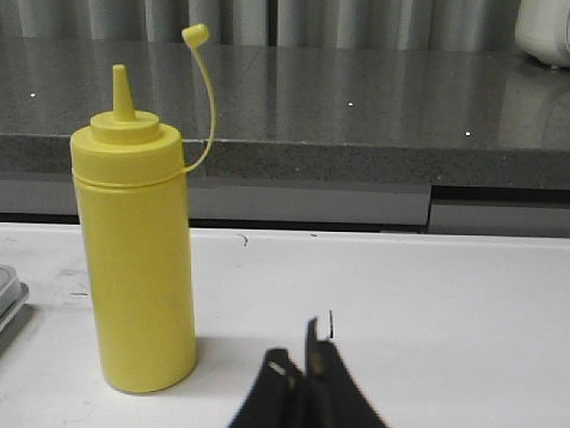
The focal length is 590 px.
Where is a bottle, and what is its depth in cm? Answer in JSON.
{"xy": [129, 171], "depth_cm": 31.8}
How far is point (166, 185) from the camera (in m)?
0.331
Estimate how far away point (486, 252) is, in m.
0.570
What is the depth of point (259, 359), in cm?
42.1
